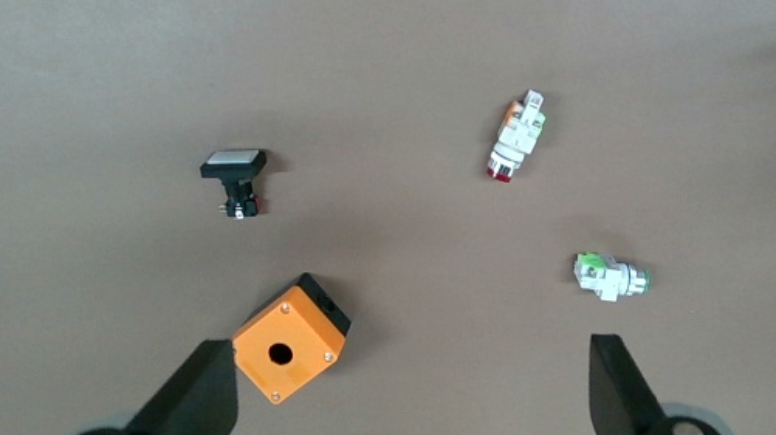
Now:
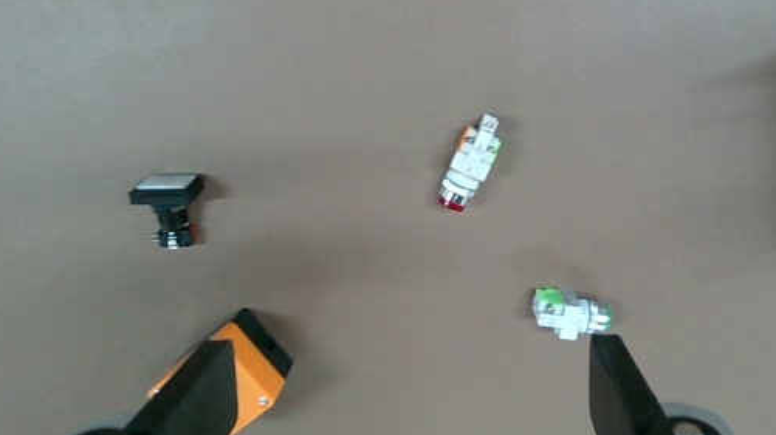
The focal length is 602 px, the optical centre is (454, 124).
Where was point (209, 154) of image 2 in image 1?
[272, 130]
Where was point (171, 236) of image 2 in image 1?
[237, 206]
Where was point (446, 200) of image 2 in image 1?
[494, 171]
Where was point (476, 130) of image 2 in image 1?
[522, 106]
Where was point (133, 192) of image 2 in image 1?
[204, 166]
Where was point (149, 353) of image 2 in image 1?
[219, 314]
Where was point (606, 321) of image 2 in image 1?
[644, 284]
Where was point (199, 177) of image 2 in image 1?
[262, 152]
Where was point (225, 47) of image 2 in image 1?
[284, 30]
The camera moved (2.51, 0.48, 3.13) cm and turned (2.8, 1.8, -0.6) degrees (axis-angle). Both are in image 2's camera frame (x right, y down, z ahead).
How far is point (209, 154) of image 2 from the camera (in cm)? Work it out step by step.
Match in image 1: (272, 130)
Lens distortion: small
With the camera's turn undone = (272, 130) rotated by (-2.8, -1.8, 0.6) degrees = (251, 158)
Shift in x = 251 − 209 = 42 px
Pixels from centre = 251 − 454 = -203 px
Depth = (focal length × move right − pixels from centre × move ahead) / shift = (602 × 2.51 − (-203) × 3.13) / 42 = (1511.02 − (-635.39)) / 42 = 2146.41 / 42 = 51.1 cm
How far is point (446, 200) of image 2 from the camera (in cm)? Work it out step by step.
Match in image 1: (494, 171)
Lens distortion: small
With the camera's turn undone = (494, 171) rotated by (-2.8, -1.8, 0.6) degrees = (475, 201)
Shift in x = 475 − 446 = 29 px
Pixels from centre = 475 − 454 = 21 px
Depth = (focal length × move right − pixels from centre × move ahead) / shift = (602 × 2.51 − 21 × 3.13) / 29 = (1511.02 − 65.73) / 29 = 1445.29 / 29 = 49.8 cm
